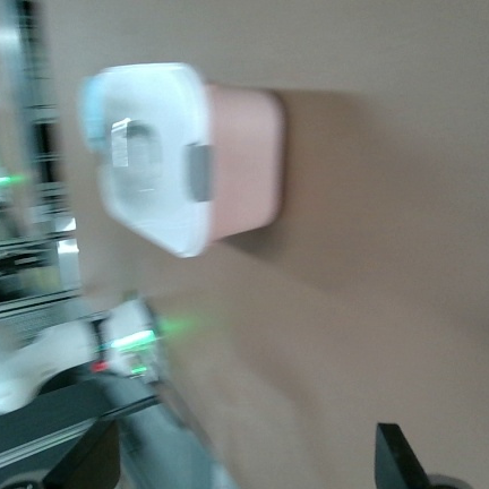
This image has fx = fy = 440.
How far forward along the tool axis does the box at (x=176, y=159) sit relative to the gripper's fingertips?
15.7 inches
Align with the box: left or right?
left
